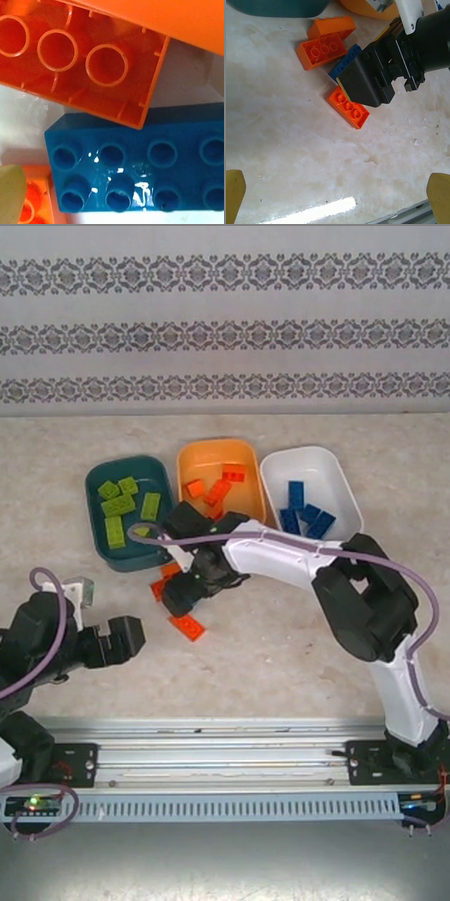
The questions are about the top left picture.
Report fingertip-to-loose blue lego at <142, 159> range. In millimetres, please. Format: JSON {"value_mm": 12}
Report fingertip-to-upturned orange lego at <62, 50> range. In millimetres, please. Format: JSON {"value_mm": 51}
